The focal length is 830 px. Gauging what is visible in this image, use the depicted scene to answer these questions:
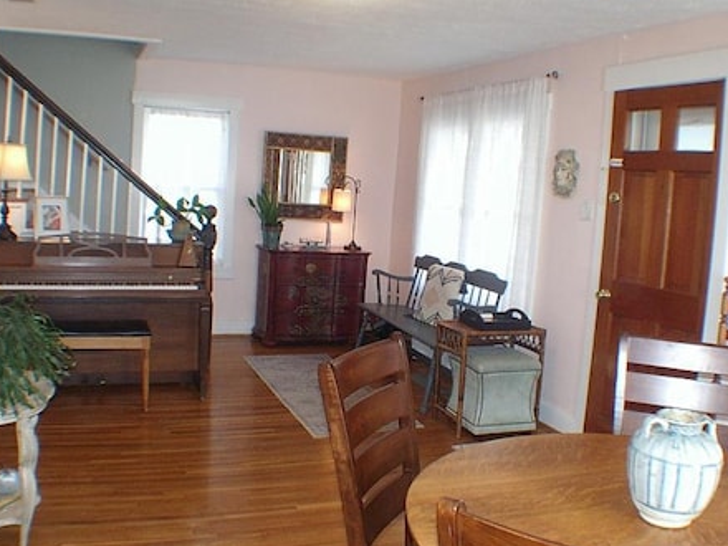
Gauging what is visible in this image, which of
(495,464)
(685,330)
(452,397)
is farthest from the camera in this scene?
(452,397)

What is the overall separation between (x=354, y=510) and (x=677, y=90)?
10.3 feet

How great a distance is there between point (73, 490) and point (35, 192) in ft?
9.07

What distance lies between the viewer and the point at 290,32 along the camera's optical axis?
16.5 feet

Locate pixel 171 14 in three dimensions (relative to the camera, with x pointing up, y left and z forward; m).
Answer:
(1.43, 1.07, 4.61)

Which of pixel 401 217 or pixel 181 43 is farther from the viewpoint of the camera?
pixel 401 217

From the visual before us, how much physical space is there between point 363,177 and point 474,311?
112 inches

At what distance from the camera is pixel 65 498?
3420 mm

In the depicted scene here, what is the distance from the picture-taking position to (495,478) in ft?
6.03

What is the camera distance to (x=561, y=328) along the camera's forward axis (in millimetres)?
4927

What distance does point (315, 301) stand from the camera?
674 cm

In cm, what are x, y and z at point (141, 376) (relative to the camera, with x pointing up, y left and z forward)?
(-63, 136, 504)

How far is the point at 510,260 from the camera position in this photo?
5.32m

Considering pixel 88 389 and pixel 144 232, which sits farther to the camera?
pixel 144 232

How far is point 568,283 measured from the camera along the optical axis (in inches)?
193

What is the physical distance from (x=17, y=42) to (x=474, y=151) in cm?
344

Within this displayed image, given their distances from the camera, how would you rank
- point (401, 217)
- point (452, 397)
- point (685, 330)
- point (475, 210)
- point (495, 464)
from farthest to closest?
point (401, 217)
point (475, 210)
point (452, 397)
point (685, 330)
point (495, 464)

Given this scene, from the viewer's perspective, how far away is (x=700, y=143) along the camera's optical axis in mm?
4051

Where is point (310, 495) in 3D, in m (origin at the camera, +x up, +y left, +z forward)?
(-0.98, 0.24, 3.64)

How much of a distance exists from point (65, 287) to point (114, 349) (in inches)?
20.0

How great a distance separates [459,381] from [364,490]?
107 inches

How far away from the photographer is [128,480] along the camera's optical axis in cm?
367
